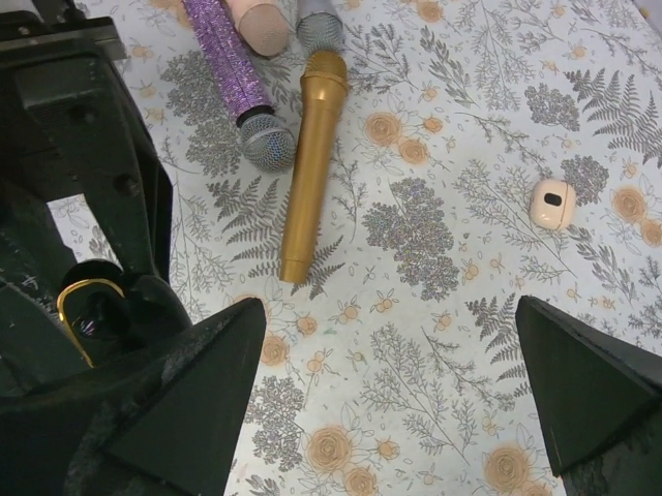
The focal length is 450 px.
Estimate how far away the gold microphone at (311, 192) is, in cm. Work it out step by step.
True size ≈ 22.9 cm
Opposite edges: (301, 282), (328, 50)
Size in the image = √((328 − 301)² + (282 − 50)²) = 234 px
Distance from the camera = focal length × true size ÷ size in the image = 450 × 22.9 ÷ 234 = 44.0 cm
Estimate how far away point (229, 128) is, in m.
0.46
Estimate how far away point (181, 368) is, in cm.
9.3
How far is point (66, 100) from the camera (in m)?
0.13
